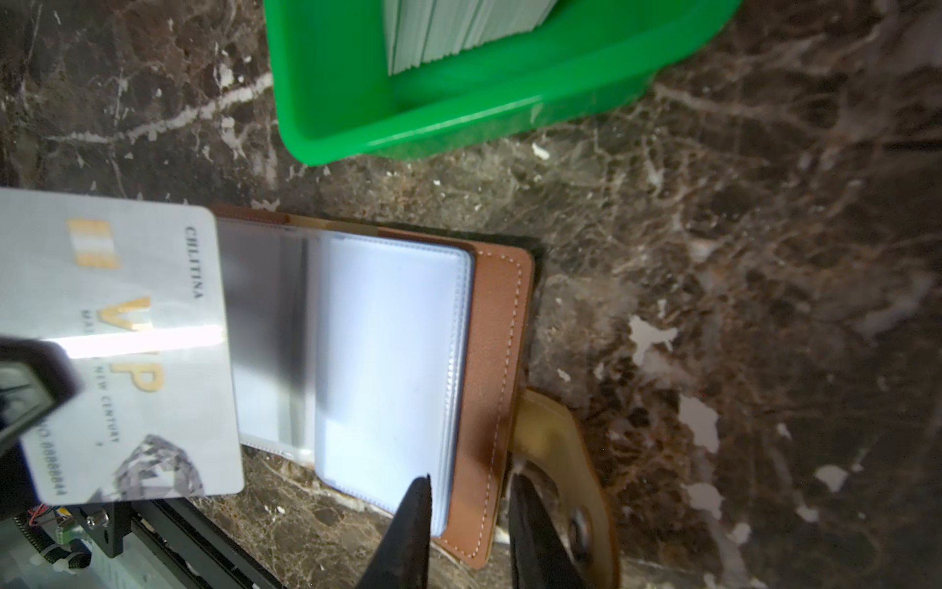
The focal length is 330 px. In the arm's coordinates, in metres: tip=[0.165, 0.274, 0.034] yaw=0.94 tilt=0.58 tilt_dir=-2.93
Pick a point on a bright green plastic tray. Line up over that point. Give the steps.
Bright green plastic tray: at (596, 78)
Going straight down, the gripper lands at: (485, 465)
Error right in the image ≈ 0.034 m
Error up in the image ≈ 0.089 m
Image right, in the arm's axes = (cos(yaw), sin(yaw)) = (cos(0.94), sin(0.94)) = (0.590, 0.808)
Image up, in the arm's axes = (-sin(yaw), cos(yaw)) = (-0.808, 0.590)
Move = error right × image right + error up × image up = 0.034 × (0.590, 0.808) + 0.089 × (-0.808, 0.590) = (-0.052, 0.080) m
Target = tip + move = (0.165, 0.274) + (-0.052, 0.080) = (0.113, 0.354) m
Distance to move = √((-0.052)² + 0.080²) = 0.095 m
Lined up already (within 0.02 m)? 0.095 ≥ 0.02, so no
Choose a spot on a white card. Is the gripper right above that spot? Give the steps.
White card: at (109, 266)
Going straight down, the gripper lands at: (485, 465)
Error right in the image ≈ -0.079 m
Error up in the image ≈ 0.061 m
Image right, in the arm's axes = (cos(yaw), sin(yaw)) = (cos(0.94), sin(0.94)) = (0.590, 0.808)
Image up, in the arm's axes = (-sin(yaw), cos(yaw)) = (-0.808, 0.590)
Move = error right × image right + error up × image up = -0.079 × (0.590, 0.808) + 0.061 × (-0.808, 0.590) = (-0.096, -0.028) m
Target = tip + move = (0.165, 0.274) + (-0.096, -0.028) = (0.069, 0.246) m
Distance to move = √((-0.096)² + (-0.028)²) = 0.100 m
Lined up (within 0.02 m)? 0.100 ≥ 0.02, so no
